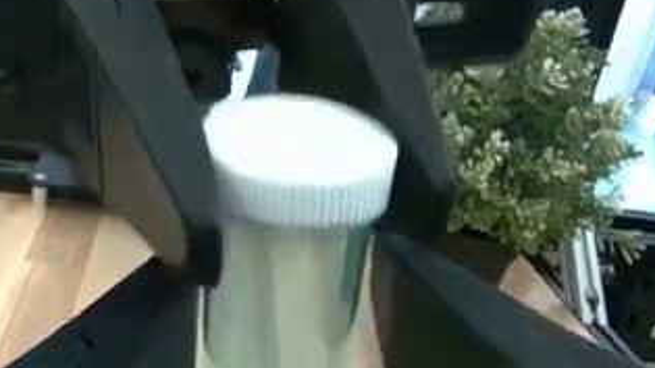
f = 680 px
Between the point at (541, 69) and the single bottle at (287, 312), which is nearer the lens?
The single bottle at (287, 312)

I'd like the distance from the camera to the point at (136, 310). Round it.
About 8 cm

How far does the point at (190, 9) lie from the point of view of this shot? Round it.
About 15 cm

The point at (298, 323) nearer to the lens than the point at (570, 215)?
Yes

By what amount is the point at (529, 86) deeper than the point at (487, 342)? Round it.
About 32 cm

